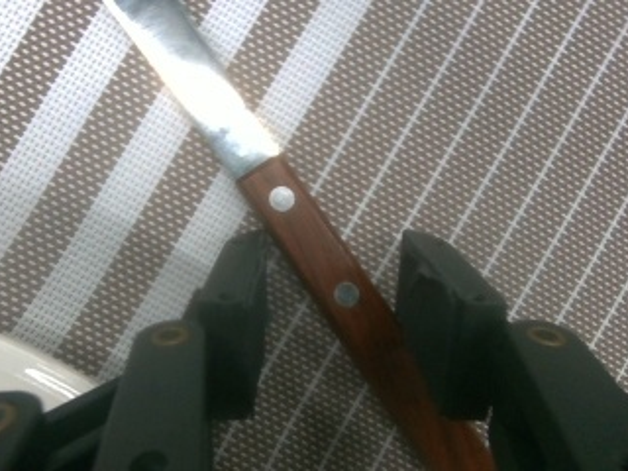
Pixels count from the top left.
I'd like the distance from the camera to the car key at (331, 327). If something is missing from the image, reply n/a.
n/a
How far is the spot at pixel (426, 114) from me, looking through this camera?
Around 119 millimeters.
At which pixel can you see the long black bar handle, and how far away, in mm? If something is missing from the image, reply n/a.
n/a
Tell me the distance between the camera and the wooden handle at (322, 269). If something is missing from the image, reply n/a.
Looks like 94 millimeters.
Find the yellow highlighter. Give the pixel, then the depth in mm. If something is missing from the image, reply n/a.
n/a
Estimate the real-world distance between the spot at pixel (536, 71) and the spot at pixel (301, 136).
Looks like 70 millimeters.
